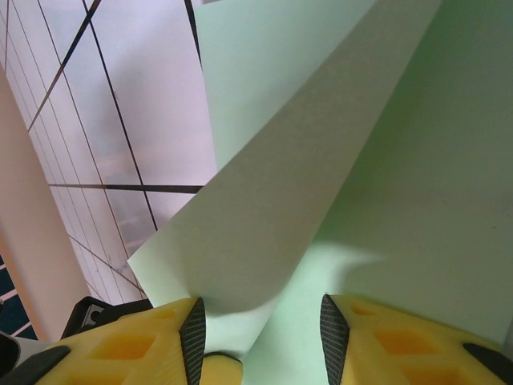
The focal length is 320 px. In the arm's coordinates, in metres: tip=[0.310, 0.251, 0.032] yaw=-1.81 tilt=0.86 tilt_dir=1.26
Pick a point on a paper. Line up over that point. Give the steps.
Paper: pixel (232, 249)
Where the gripper would land: (278, 302)
Gap right in the picture: about -0.010 m
Gap up in the picture: about 0.019 m
Picture right, in the arm's axes = (cos(yaw), sin(yaw)) = (cos(-1.81), sin(-1.81)) = (-0.237, -0.972)
Picture up, in the arm's axes = (-sin(yaw), cos(yaw)) = (0.972, -0.237)
Move = gap right * picture right + gap up * picture up = -0.010 * (-0.237, -0.972) + 0.019 * (0.972, -0.237) = (0.021, 0.005) m
New position = tip + move = (0.310, 0.251) + (0.021, 0.005) = (0.331, 0.256) m
Distance to move = sqrt(0.021^2 + 0.005^2) = 0.022 m
Already lined up (within 0.02 m)? 0.022 >= 0.02, so no
